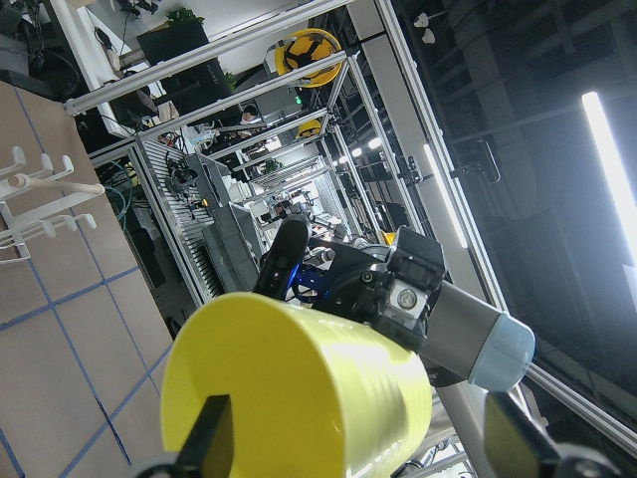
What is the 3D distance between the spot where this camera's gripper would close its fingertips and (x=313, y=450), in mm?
36

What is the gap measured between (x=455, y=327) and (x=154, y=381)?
0.900 meters

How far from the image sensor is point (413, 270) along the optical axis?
0.734ft

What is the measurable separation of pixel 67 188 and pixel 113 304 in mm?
445

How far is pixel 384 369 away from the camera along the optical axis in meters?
0.163

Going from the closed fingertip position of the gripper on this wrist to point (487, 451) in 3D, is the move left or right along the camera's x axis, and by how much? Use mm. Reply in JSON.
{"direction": "right", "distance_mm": 34}

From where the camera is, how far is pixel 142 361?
108.2cm

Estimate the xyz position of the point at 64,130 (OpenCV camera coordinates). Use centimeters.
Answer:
(-65.1, -27.9, 116.8)

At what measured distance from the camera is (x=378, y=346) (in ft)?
0.571

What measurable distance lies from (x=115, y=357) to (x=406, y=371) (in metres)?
0.942

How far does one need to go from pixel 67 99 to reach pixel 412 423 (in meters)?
1.365

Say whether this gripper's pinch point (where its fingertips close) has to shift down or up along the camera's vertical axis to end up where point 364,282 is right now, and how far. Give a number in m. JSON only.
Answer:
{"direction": "up", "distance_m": 0.032}

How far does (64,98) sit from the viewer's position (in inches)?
48.20

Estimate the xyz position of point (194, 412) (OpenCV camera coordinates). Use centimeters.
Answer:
(-4.7, 6.4, 17.1)

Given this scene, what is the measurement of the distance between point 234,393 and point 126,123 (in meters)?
1.921

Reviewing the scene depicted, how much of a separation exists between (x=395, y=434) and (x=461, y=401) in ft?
1.332

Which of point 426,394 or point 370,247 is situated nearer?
point 426,394

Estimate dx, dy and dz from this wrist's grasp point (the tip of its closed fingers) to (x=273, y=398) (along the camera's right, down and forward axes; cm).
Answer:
(-3.2, 0.5, 2.3)

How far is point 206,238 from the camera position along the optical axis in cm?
196.9

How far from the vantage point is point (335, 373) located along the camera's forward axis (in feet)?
0.426

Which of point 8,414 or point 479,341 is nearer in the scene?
point 479,341

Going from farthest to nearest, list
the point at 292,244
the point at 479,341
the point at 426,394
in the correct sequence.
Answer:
the point at 479,341 → the point at 292,244 → the point at 426,394

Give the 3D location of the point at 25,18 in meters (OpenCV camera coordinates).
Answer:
(-0.706, -0.531, 1.093)

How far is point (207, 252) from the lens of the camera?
6.572ft

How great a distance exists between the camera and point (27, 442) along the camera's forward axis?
0.645 meters

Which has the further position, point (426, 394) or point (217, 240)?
point (217, 240)

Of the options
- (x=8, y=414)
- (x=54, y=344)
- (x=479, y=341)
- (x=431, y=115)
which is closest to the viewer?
(x=479, y=341)
